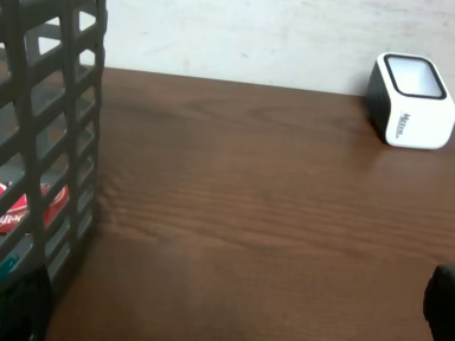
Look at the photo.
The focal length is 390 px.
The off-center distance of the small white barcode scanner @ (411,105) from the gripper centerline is 21.4 centimeters right.
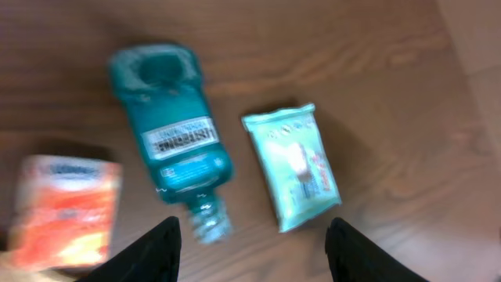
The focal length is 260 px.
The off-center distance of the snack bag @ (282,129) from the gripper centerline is 3.2 centimeters right.
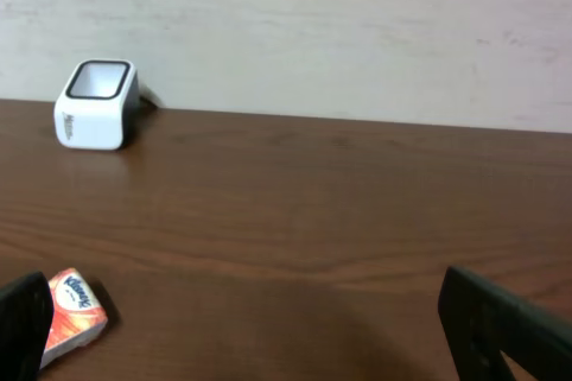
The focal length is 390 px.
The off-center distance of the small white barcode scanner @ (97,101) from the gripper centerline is 17.7 centimeters left.
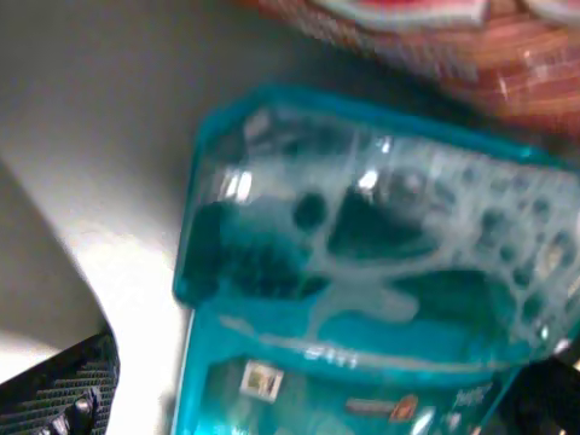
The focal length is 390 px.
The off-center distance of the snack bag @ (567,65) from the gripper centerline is 4.8 centimeters right.
